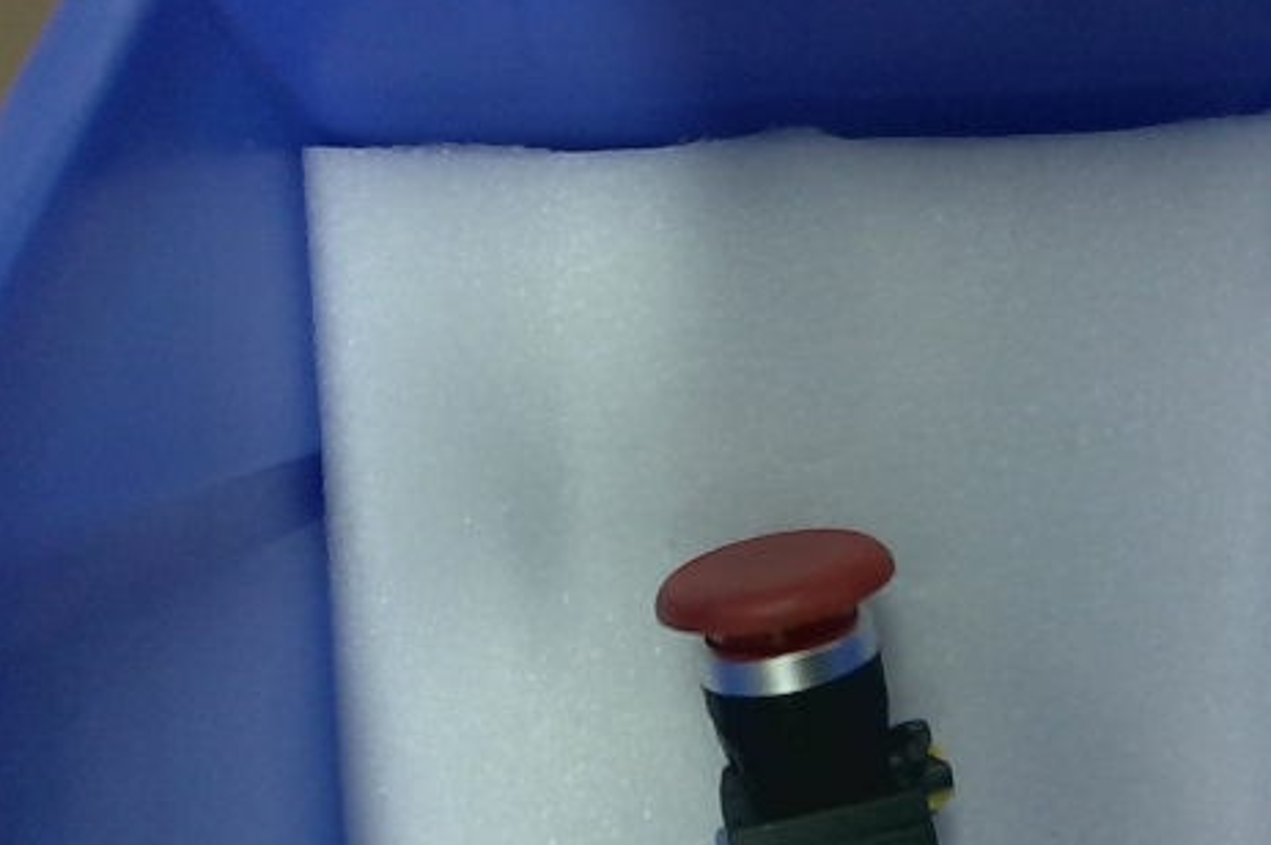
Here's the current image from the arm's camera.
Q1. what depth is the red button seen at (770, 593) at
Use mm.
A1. approximately 190 millimetres

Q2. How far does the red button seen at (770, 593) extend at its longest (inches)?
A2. approximately 1.4 inches

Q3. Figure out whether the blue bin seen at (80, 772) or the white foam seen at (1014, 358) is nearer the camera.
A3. the blue bin

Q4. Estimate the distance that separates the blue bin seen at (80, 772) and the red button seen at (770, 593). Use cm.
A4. approximately 9.3 centimetres

